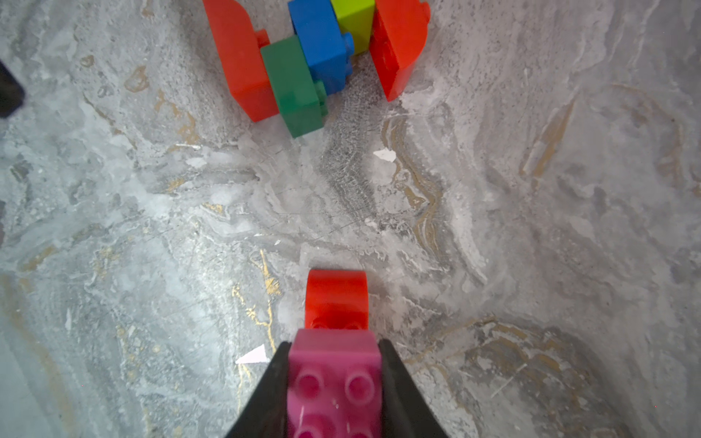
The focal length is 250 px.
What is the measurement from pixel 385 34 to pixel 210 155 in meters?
0.113

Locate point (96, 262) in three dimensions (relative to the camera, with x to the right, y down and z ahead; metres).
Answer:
(-0.142, 0.026, 0.145)

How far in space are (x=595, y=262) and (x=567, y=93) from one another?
0.303 feet

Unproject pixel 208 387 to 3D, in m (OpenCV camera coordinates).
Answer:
(-0.073, 0.092, 0.140)

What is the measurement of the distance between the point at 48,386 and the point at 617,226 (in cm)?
33.9

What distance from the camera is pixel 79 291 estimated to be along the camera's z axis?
0.144 metres

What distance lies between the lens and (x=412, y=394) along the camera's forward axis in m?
0.067

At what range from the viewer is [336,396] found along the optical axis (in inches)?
2.99

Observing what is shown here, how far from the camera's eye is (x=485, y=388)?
0.137 m

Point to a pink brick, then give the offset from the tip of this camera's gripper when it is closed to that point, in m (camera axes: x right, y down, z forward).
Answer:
(333, 382), offset (-0.002, -0.002, -0.019)

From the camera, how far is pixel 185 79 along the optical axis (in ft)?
0.487

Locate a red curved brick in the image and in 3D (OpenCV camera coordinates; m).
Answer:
(336, 299), at (0.000, 0.037, 0.117)

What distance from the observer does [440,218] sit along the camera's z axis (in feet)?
0.463

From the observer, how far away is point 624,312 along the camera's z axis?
0.137 metres

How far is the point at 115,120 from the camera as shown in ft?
0.485

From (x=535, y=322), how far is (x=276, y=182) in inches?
6.49
